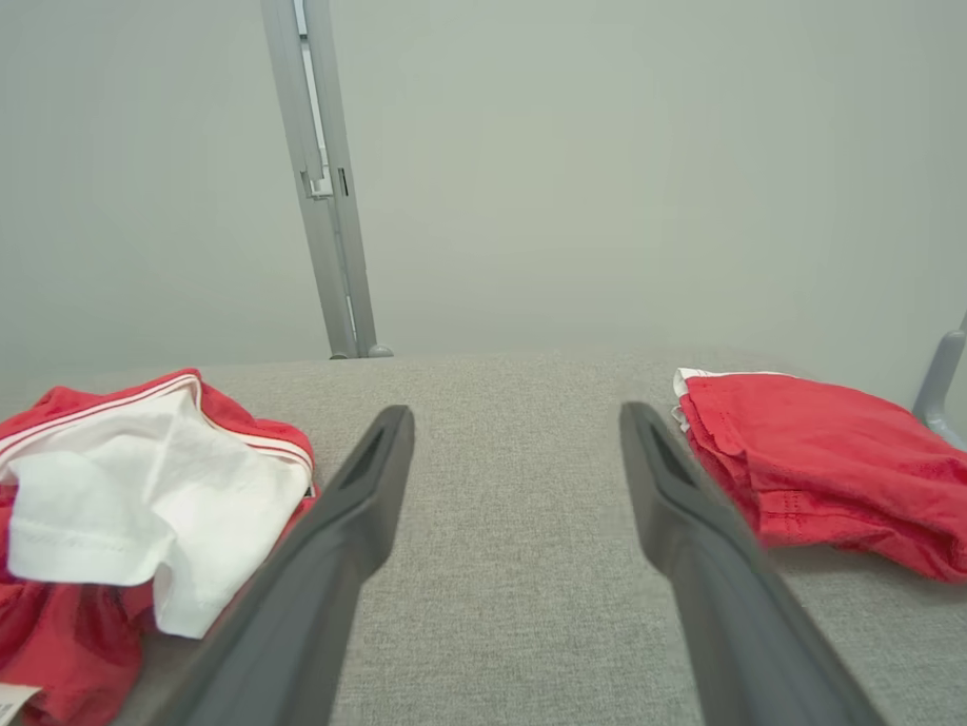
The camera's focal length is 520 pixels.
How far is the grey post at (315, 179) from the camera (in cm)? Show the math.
True size ≈ 7.3 cm
Opposite edges: (295, 183), (351, 173)
Size in the image = sqrt((351 - 295)^2 + (183 - 173)^2) = 57 px
Distance = focal length * true size / size in the image = 520 * 7.3 / 57 = 66.6 cm
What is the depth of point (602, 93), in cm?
63.3
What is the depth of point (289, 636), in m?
0.061
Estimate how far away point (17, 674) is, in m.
0.169
